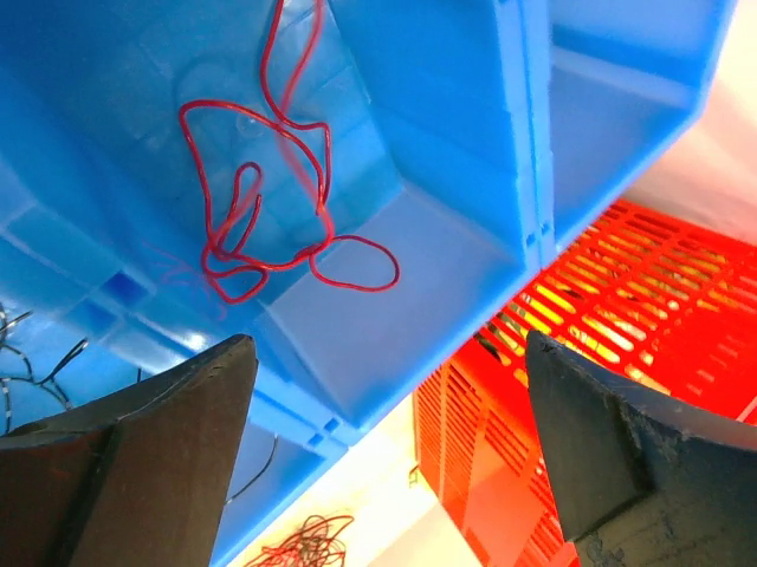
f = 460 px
The blue compartment bin at (416, 83) lies ahead of the gripper tips, along the gripper axis, by 5 in.
The left/right displacement of the red basket at (651, 294) relative to the tool tip is 8 in right.
Along the gripper's pointing direction, the red basket at (651, 294) lies ahead of the fingertips by 6 in.
